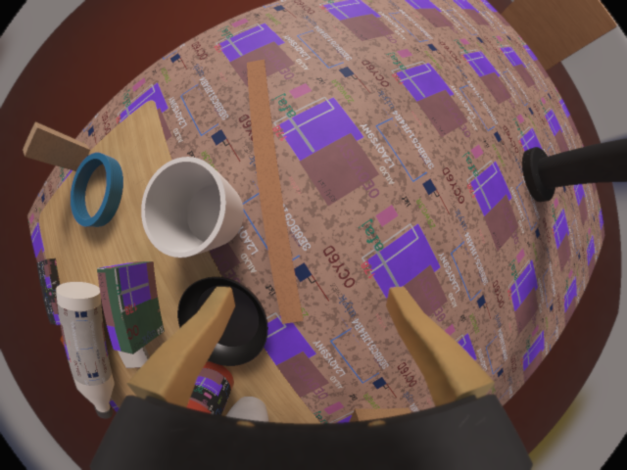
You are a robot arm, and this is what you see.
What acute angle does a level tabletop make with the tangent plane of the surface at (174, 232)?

About 86°.

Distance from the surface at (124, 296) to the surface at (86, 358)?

About 6 in.

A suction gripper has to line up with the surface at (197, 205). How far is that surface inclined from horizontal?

About 0°.

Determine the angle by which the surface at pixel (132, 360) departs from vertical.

About 90°.

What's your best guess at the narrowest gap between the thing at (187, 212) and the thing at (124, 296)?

About 2 in.

